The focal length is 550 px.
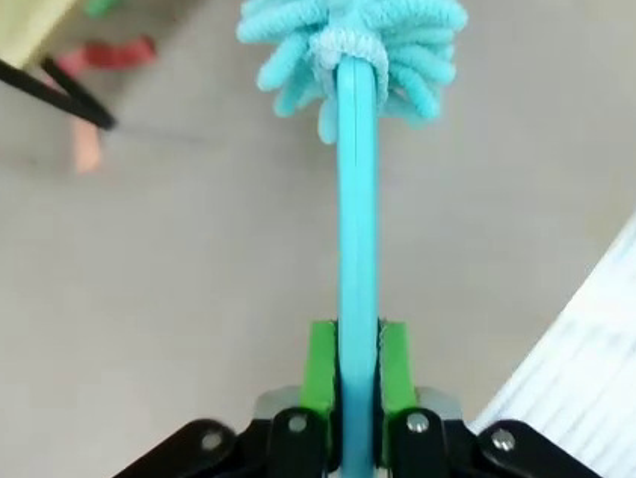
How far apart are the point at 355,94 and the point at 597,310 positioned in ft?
1.781

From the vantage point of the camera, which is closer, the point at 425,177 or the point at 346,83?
the point at 346,83

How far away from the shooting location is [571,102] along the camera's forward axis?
0.419 m

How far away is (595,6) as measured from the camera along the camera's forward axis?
41.7cm

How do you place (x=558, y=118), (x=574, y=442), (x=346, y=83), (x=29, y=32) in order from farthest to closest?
(x=574, y=442)
(x=558, y=118)
(x=29, y=32)
(x=346, y=83)

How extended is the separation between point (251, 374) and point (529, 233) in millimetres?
251

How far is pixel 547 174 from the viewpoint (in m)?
0.421

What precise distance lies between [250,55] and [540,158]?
253mm

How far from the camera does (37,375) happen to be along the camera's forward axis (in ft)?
1.433

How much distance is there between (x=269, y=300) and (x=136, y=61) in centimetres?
22.8

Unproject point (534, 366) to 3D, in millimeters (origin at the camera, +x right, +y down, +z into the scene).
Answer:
(237, 145, 565)

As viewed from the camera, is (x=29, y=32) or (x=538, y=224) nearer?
(x=29, y=32)

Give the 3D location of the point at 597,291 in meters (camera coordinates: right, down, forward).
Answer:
(0.313, 0.063, 0.562)

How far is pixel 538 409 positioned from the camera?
1.854 feet

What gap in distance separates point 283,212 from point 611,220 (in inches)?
10.84

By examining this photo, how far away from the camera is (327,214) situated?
0.427m

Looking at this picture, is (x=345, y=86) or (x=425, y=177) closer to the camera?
(x=345, y=86)

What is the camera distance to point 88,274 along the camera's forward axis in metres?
0.434

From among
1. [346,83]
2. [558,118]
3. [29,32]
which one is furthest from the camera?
[558,118]

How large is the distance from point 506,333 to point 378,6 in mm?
355

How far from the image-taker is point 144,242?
1.416 feet

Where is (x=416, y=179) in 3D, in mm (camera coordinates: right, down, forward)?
(77, -47, 425)

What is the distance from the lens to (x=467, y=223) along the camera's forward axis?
1.391ft
